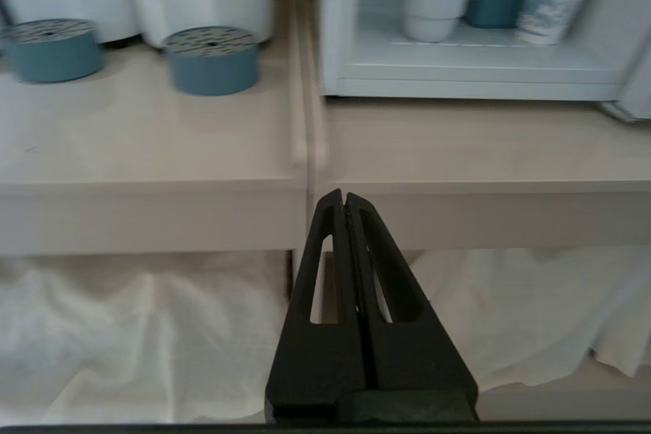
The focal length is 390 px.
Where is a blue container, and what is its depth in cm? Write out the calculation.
Location: (211, 53)
Edges: (169, 63), (257, 58)
Size in the image = √((257 − 169)² + (63 − 58)²) = 88 px
True size ≈ 10.7 cm
Depth = focal length × true size / size in the image = 390 × 10.7 / 88 = 47.4 cm
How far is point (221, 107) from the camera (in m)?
0.464
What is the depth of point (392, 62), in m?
0.440
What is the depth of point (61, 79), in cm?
51.3
